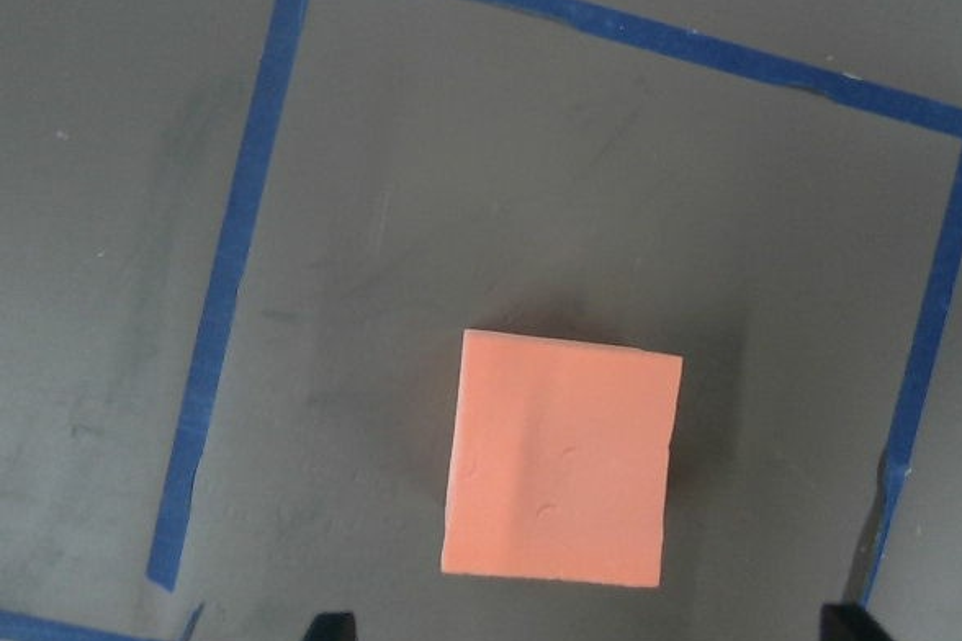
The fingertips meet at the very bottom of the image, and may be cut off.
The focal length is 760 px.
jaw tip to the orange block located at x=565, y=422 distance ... 0.05 meters.
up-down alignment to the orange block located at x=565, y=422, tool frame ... Up by 0.04 meters.
